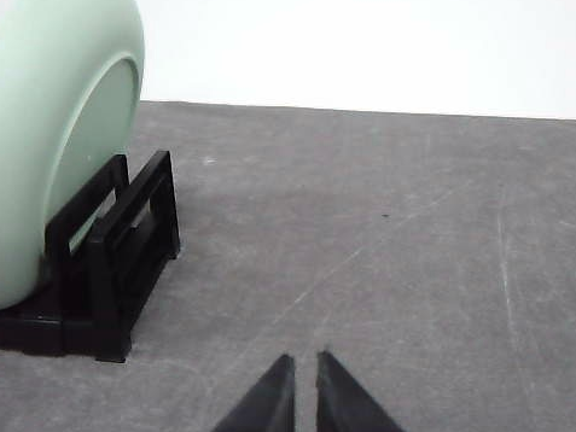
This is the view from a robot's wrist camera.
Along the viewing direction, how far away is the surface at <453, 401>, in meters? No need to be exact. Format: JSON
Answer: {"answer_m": 0.28}
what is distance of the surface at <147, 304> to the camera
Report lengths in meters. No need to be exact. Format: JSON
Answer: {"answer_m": 0.34}
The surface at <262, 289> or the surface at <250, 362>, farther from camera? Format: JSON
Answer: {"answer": "surface at <262, 289>"}
